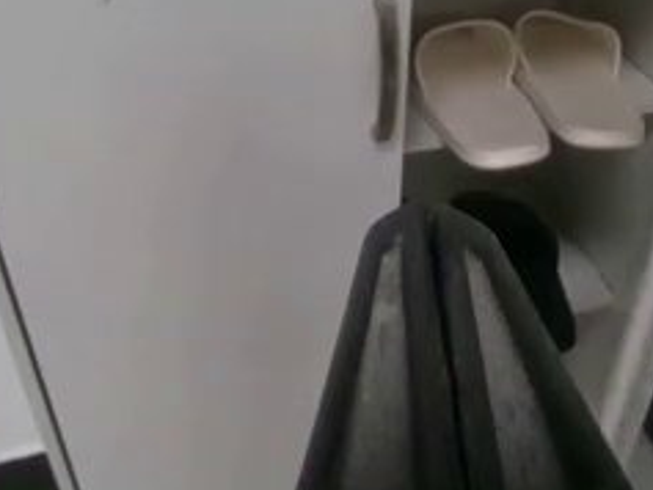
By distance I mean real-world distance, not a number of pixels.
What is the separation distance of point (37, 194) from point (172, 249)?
0.098 metres

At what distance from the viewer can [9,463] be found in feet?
3.696

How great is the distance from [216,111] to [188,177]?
5.0 centimetres

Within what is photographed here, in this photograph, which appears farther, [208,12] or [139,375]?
[139,375]

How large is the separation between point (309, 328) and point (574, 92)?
0.294 meters

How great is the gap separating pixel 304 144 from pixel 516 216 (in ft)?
1.394

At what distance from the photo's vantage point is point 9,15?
490 mm

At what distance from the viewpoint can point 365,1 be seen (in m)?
0.548

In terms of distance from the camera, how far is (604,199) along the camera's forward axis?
0.912 metres

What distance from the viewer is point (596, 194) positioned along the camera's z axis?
3.048 ft

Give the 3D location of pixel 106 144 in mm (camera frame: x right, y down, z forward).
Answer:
(-134, -61, 554)

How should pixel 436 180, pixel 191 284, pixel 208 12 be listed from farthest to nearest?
pixel 436 180
pixel 191 284
pixel 208 12

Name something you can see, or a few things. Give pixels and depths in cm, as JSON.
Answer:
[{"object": "cream slippers", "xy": [538, 78], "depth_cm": 75.8}]

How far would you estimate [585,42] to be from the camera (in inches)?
30.77

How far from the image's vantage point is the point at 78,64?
0.519 metres

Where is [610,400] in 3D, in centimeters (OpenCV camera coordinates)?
(28.5, 15.7, 89.6)

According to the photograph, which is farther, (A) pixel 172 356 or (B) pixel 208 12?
(A) pixel 172 356

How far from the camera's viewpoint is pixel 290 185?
615mm
